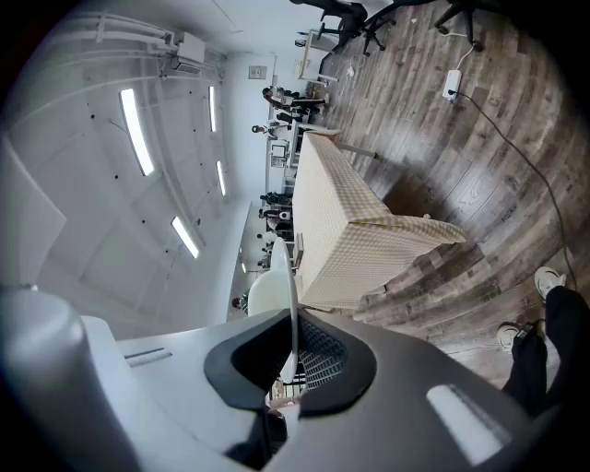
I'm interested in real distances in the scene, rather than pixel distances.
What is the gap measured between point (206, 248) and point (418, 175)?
207.14 inches

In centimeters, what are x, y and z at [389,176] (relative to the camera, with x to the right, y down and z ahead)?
(83.3, -55.0, 104.5)

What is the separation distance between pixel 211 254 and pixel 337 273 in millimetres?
4613

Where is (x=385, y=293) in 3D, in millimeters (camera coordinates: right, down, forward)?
(764, 467, 1021)

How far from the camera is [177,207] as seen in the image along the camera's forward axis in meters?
2.954

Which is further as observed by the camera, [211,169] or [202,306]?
[211,169]

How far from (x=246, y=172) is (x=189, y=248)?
3.815 m

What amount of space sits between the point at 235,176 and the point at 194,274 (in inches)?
157.32

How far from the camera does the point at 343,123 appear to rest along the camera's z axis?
1.842m

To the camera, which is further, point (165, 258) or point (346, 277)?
point (165, 258)

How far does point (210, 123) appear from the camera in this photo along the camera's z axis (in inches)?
106.79

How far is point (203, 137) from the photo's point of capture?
3.243m

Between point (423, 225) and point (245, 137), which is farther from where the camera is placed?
point (245, 137)

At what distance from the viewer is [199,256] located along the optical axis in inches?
156.50

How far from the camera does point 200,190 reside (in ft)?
12.610

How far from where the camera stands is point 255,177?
5.341 meters

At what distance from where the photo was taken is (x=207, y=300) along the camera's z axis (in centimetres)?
322.4
